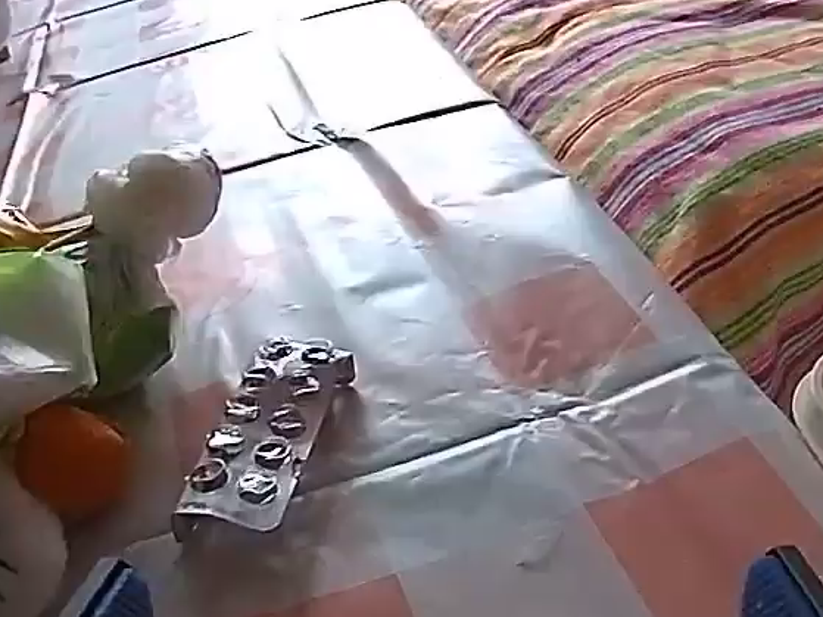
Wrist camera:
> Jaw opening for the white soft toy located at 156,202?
About 50 mm.
